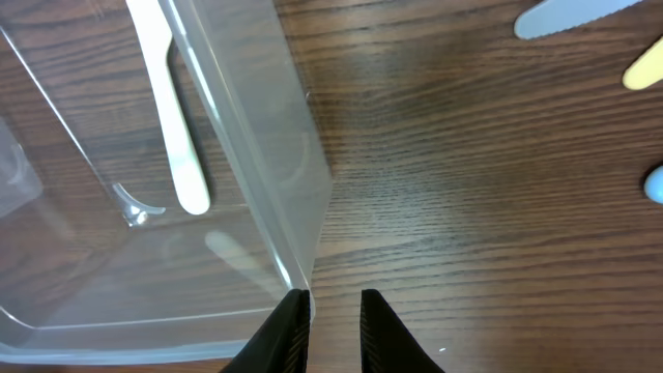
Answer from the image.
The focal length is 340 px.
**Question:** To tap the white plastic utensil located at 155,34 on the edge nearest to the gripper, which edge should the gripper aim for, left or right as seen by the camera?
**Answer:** right

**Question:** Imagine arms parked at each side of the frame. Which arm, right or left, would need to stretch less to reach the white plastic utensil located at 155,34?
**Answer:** left

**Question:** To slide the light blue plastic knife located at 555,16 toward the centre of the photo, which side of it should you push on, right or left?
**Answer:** right

